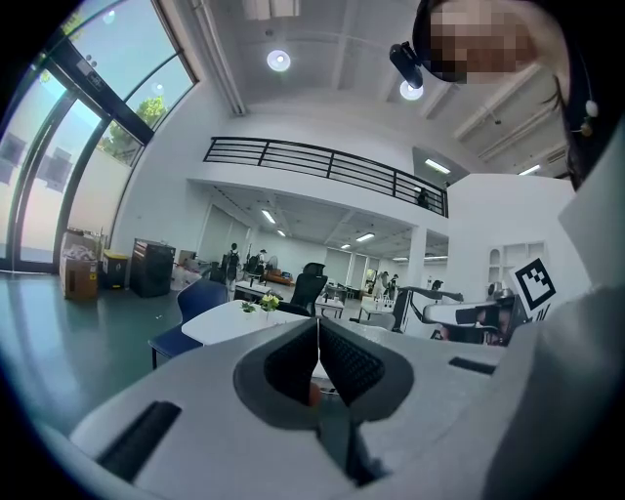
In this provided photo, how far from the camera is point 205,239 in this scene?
3.756 m

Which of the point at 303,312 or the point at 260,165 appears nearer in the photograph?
the point at 303,312

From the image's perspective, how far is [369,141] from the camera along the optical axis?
299.8cm

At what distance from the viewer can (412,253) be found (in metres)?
2.714

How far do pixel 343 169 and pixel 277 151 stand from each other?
58.10 inches

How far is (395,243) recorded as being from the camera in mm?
4929

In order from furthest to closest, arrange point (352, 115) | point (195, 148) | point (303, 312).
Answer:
point (352, 115)
point (195, 148)
point (303, 312)

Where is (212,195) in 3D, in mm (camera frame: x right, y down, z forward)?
(-2871, -1493, 3559)

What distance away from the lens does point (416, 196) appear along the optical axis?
9.635ft

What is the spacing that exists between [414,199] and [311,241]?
4188 millimetres

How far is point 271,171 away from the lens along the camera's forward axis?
2.586 meters

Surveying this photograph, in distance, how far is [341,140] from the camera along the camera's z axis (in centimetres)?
296.1

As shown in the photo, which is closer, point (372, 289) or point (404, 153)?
point (404, 153)

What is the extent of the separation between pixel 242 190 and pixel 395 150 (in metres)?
3.979

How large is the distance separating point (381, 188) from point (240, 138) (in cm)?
340.2

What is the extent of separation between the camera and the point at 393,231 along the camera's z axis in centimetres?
402.4

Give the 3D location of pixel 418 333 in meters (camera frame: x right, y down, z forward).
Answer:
(1.488, 1.215, 1.668)

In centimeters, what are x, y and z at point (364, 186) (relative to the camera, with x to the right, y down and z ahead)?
(106.3, -131.0, 286.1)

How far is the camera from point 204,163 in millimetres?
2560

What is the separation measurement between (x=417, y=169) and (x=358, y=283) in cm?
459.6

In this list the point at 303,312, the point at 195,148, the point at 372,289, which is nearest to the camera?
the point at 303,312

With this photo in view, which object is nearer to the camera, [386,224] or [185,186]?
[185,186]

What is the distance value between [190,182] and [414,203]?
511.0cm
